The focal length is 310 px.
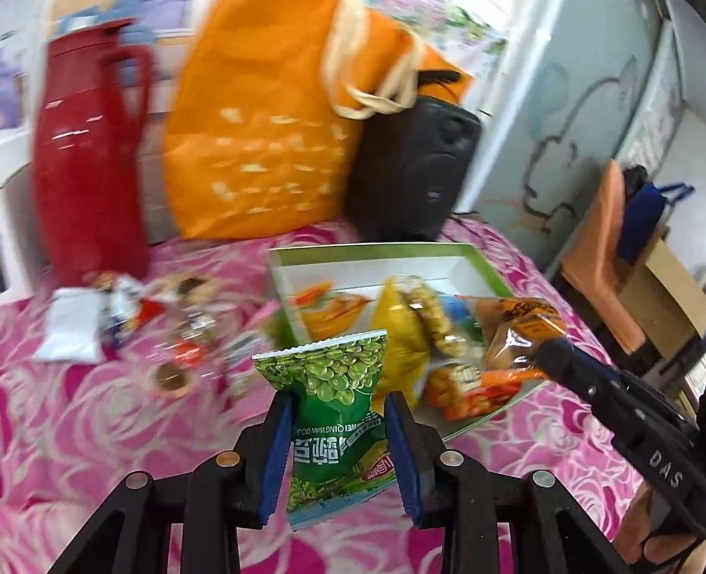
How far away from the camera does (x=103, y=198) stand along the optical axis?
22.7 centimetres

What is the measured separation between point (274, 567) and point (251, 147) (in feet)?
1.263

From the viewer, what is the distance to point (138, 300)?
24.1 centimetres

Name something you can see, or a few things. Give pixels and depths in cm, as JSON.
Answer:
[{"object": "green pea packet", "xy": [332, 398], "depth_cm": 11.0}]

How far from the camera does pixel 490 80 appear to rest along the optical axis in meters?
0.450

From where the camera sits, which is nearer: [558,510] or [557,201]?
[558,510]

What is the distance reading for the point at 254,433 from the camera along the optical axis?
88mm

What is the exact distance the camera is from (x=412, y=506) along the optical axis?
65mm

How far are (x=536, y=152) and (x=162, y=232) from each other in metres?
0.823

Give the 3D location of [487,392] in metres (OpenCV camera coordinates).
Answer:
(0.128, 0.096, 0.265)

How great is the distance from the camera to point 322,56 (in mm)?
276

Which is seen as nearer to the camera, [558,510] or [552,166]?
[558,510]

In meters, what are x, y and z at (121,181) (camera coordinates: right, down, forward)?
(-0.224, -0.111, 0.235)

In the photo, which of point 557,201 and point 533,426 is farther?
point 557,201

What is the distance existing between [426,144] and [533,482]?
0.354 m

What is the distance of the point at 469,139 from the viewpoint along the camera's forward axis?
35.8 cm

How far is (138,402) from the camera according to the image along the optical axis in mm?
203

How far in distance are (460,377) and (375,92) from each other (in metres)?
0.356
